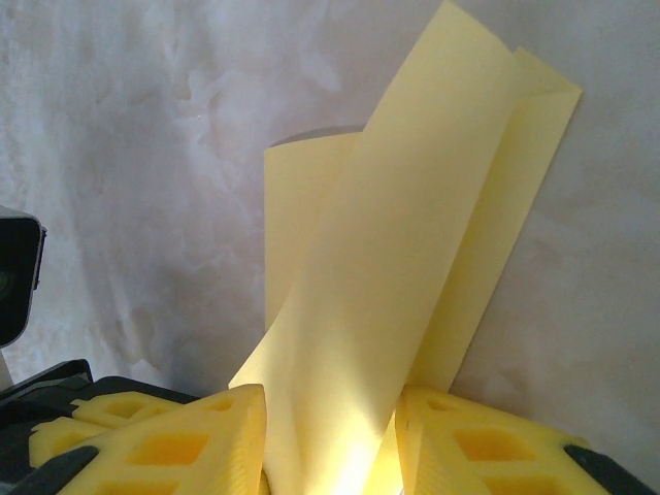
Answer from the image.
From this vantage point, how far off is the paper at [365, 260]? 9.9 cm.
Could you tell me the side and height adjustment to line the gripper up with the paper at [365, 260]? 0.8 cm right; 2.7 cm up.
